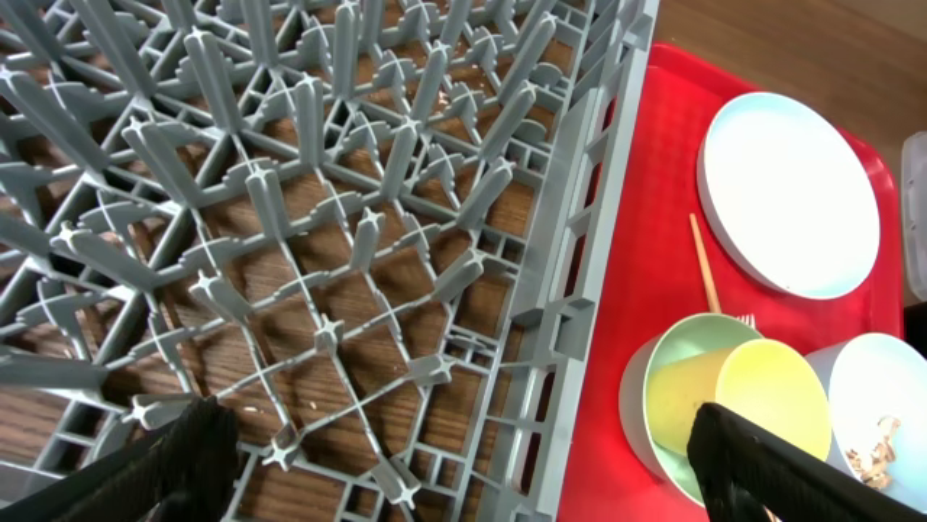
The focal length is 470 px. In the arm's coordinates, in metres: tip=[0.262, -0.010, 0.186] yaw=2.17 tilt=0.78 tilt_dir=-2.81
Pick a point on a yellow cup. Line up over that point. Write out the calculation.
Yellow cup: pixel (755, 377)
Where the gripper would land: (375, 410)
Gap right in the image: about 0.209 m
Gap up in the image: about 0.021 m
Image right, in the arm's axes = (cos(yaw), sin(yaw)) = (cos(2.17), sin(2.17)) = (-0.564, 0.826)
Image up, in the arm's axes = (-sin(yaw), cos(yaw)) = (-0.826, -0.564)
Move = gap right * image right + gap up * image up = 0.209 * (-0.564, 0.826) + 0.021 * (-0.826, -0.564) = (-0.135, 0.161) m
Goal = tip + move = (0.262, -0.010) + (-0.135, 0.161) = (0.127, 0.151) m
Distance to move = sqrt((-0.135)^2 + 0.161^2) = 0.210 m
Lined up before moving (within 0.02 m)? 0.210 >= 0.02, so no
